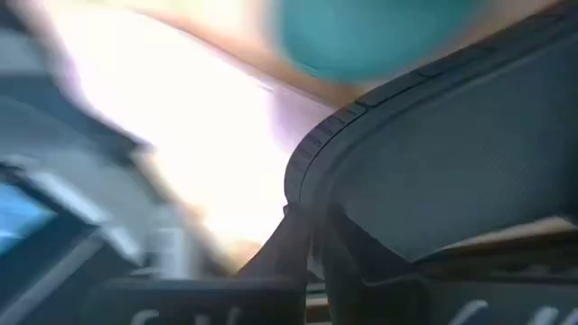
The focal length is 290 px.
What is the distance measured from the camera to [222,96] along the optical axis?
7.94 inches

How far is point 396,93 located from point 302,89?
0.098m

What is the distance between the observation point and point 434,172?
0.544 ft

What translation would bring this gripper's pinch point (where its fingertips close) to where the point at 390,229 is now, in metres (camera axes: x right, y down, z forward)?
(0.054, 0.022, 0.073)

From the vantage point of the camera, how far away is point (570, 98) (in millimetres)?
156

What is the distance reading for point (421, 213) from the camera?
0.592 feet

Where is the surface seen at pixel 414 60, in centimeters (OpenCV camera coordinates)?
(7.3, -6.0, 16.7)

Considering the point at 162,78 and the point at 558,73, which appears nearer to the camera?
the point at 558,73

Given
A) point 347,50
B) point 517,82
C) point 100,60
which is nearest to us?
point 517,82

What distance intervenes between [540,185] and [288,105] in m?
0.168

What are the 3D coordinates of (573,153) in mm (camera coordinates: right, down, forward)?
(171, -6, 173)

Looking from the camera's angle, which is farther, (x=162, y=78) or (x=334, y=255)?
(x=162, y=78)

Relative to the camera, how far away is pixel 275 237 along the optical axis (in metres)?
0.077

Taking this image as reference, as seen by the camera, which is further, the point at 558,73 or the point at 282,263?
the point at 558,73

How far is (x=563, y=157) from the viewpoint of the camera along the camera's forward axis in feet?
0.571

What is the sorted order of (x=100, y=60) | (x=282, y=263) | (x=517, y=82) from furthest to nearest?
1. (x=100, y=60)
2. (x=517, y=82)
3. (x=282, y=263)

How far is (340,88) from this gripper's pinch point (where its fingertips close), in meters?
0.106

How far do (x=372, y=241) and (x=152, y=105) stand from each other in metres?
0.197

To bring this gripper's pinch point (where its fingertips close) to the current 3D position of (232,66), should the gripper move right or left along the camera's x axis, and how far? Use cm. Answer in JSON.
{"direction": "left", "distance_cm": 4.7}

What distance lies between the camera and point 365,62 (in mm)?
175

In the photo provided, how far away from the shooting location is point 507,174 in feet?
0.575

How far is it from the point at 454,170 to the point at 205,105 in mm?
164

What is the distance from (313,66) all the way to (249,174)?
0.102 meters

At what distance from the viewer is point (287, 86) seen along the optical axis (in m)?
0.196

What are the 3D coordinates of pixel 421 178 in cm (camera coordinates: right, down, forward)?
(7.6, 0.8, 16.6)

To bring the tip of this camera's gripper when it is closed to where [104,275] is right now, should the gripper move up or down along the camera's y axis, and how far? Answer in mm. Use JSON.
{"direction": "down", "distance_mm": 63}
